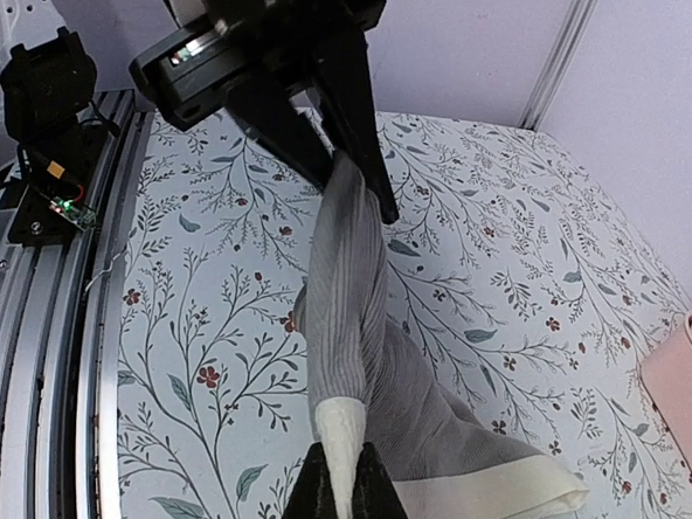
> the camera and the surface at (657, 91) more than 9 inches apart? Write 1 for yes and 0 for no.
1
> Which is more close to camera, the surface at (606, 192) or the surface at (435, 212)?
The surface at (435, 212)
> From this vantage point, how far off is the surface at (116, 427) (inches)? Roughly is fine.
8 inches
